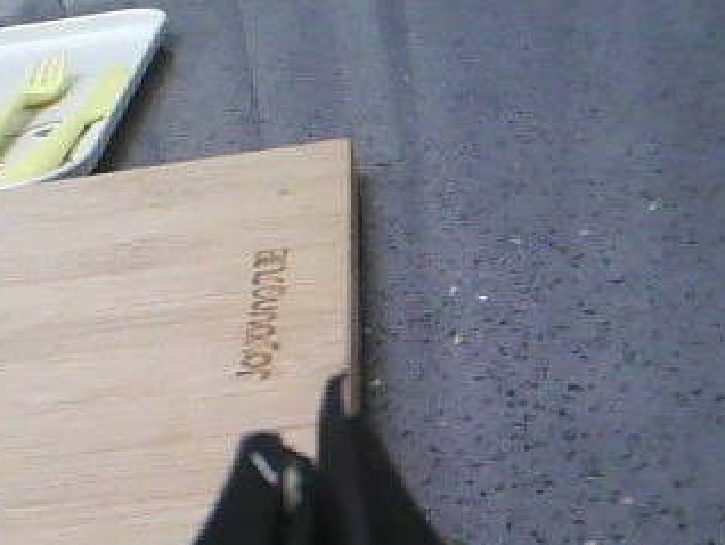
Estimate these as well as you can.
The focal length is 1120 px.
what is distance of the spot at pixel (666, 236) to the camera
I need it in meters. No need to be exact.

0.35 meters.

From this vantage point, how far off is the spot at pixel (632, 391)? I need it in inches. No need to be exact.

11 inches.

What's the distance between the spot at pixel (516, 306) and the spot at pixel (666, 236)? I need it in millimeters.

58 millimeters.

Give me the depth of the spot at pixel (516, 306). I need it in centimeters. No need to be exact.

32 centimeters.

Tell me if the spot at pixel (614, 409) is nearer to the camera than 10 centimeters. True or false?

False.

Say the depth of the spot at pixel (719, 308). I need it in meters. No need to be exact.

0.31 meters.

